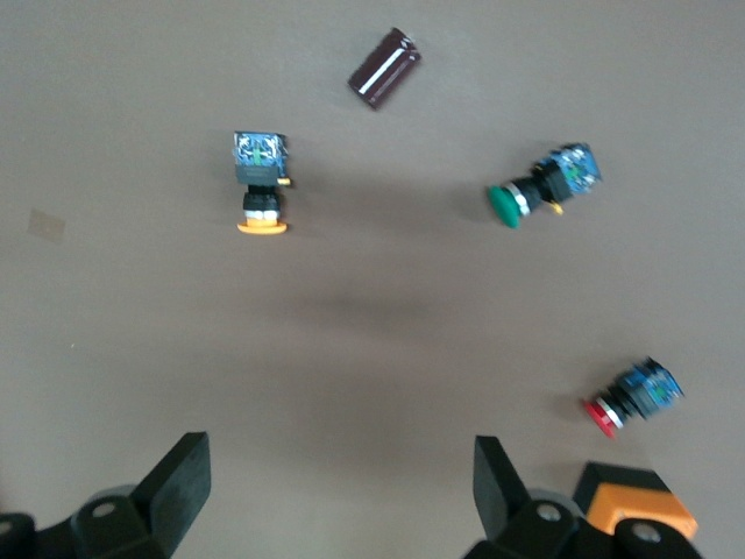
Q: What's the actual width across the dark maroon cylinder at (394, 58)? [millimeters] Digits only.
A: 28
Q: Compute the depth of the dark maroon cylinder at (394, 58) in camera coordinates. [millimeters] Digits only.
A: 322
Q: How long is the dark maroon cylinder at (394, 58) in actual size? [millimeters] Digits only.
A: 51
